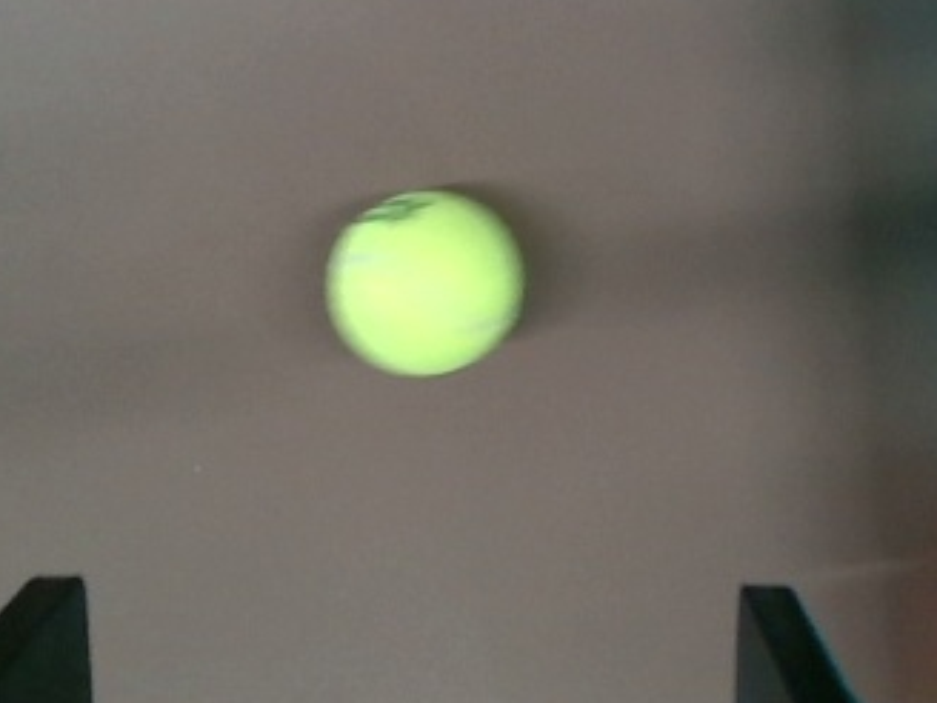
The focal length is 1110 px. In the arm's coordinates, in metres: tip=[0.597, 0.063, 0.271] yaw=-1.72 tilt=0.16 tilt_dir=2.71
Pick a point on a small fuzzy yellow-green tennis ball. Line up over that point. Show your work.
Small fuzzy yellow-green tennis ball: pixel (424, 284)
Spot straight below the gripper: (490, 176)
Offset right in the image: about -0.021 m
Offset up in the image: about -0.027 m
Image right, in the arm's axes = (cos(yaw), sin(yaw)) = (cos(-1.72), sin(-1.72)) = (-0.149, -0.989)
Image up, in the arm's axes = (-sin(yaw), cos(yaw)) = (0.989, -0.149)
Move = offset right * image right + offset up * image up = -0.021 * (-0.149, -0.989) + (-0.027) * (0.989, -0.149) = (-0.024, 0.025) m
Goal = tip + move = (0.597, 0.063) + (-0.024, 0.025) = (0.573, 0.088) m
Distance to move = sqrt((-0.024)^2 + 0.025^2) = 0.035 m
Already lined up (within 0.02 m)? 0.035 >= 0.02, so no
